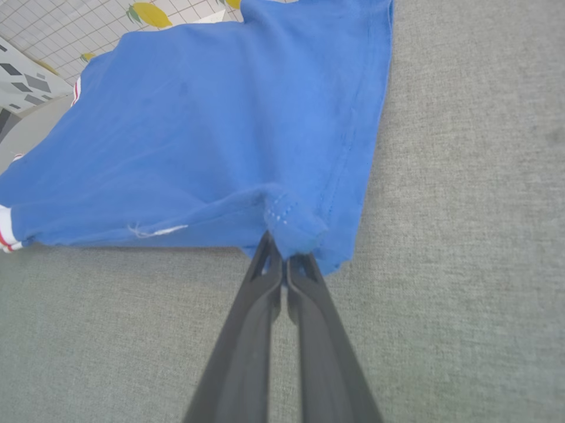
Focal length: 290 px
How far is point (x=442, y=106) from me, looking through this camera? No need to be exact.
roughly 0.17 m
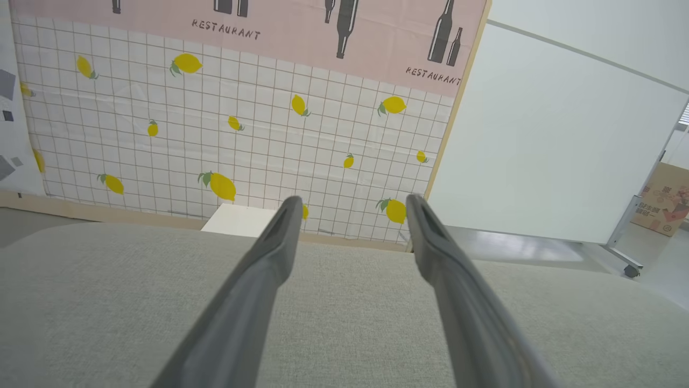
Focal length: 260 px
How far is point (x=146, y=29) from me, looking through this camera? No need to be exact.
roughly 0.67 m
